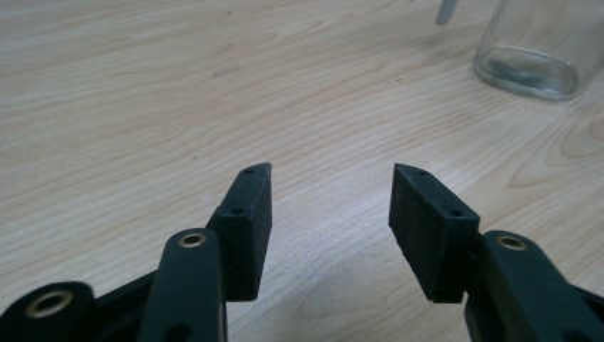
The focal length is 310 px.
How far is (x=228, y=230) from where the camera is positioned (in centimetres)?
7.8
